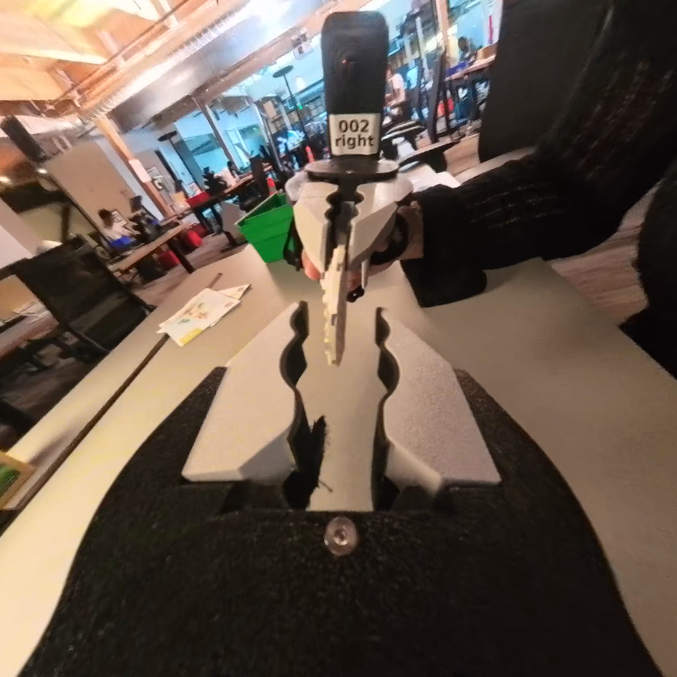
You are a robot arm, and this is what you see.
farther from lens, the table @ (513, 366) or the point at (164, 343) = point at (164, 343)
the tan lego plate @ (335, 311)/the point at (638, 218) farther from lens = point at (638, 218)
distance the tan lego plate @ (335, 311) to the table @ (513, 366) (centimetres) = 16.3
